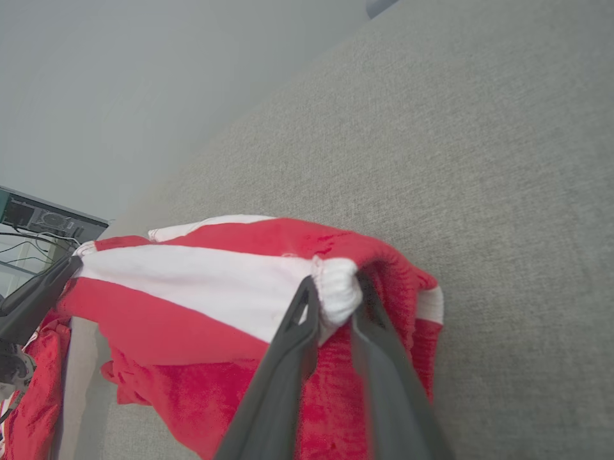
Which is closer to the camera if you compare the spot at (182, 305) and the spot at (235, 52)? the spot at (182, 305)
Which of the spot at (133, 124) and the spot at (578, 181) is the camera farther from? the spot at (133, 124)
i need the depth for the spot at (39, 23) 49.4 cm
Under 20 cm from the camera, the spot at (16, 434)? Answer yes or no. no
From this vantage point, how far off is the spot at (538, 344)? 9.5 cm
How far does the spot at (538, 344) sit from the spot at (133, 124)? 73.9 cm
